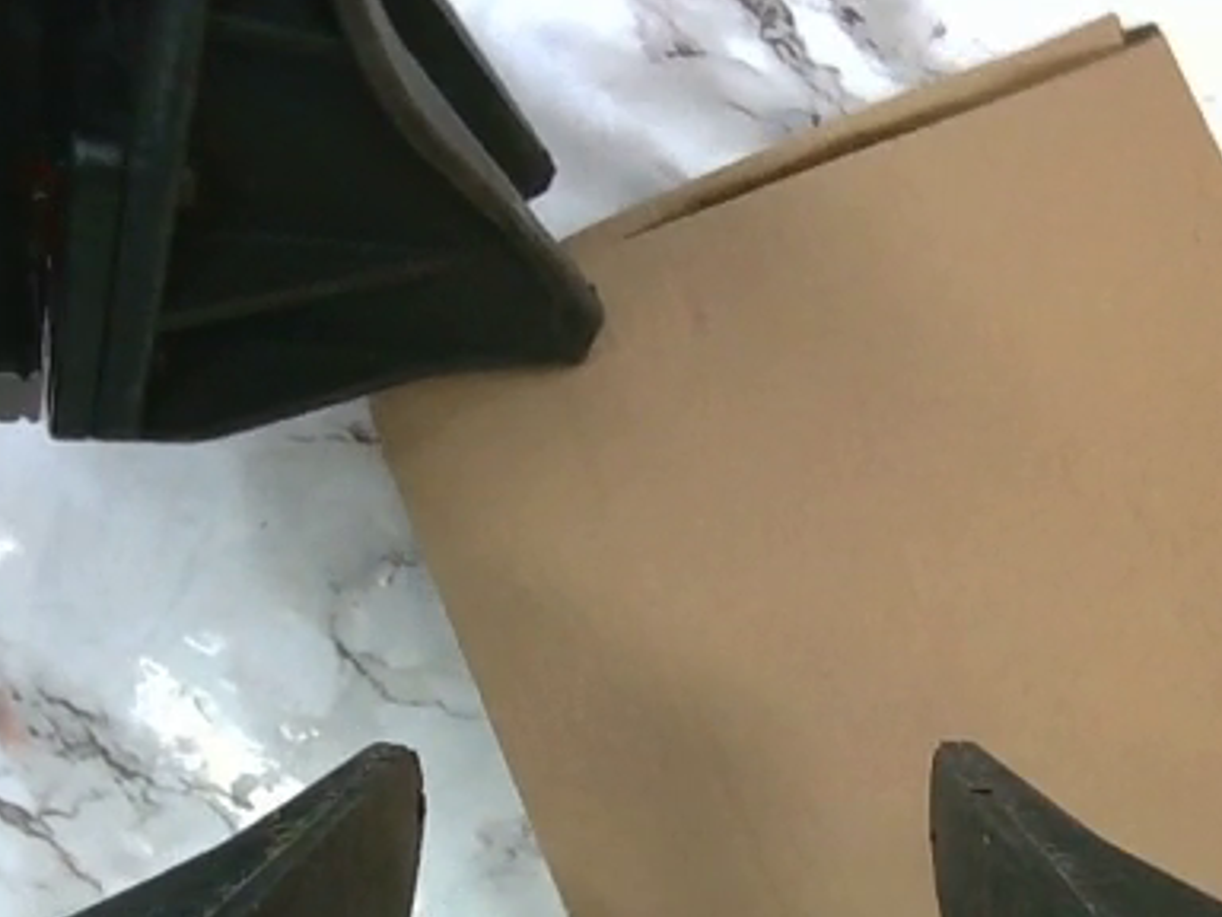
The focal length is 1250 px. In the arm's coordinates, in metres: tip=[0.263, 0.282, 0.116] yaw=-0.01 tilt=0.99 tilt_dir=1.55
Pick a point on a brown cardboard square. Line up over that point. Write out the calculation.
Brown cardboard square: at (949, 437)
Spot straight below the gripper: (683, 766)
Error right in the picture ≈ 0.047 m
Error up in the picture ≈ 0.057 m
Picture right, in the arm's axes = (cos(yaw), sin(yaw)) = (cos(-0.01), sin(-0.01)) = (1.000, -0.010)
Picture up, in the arm's axes = (-sin(yaw), cos(yaw)) = (0.010, 1.000)
Move = error right · picture right + error up · picture up = 0.047 · (1.000, -0.010) + 0.057 · (0.010, 1.000) = (0.048, 0.057) m
New position = tip + move = (0.263, 0.282) + (0.048, 0.057) = (0.311, 0.339) m
Length of the move = √(0.048² + 0.057²) = 0.075 m
Lined up already (within 0.02 m)? 0.075 ≥ 0.02, so no
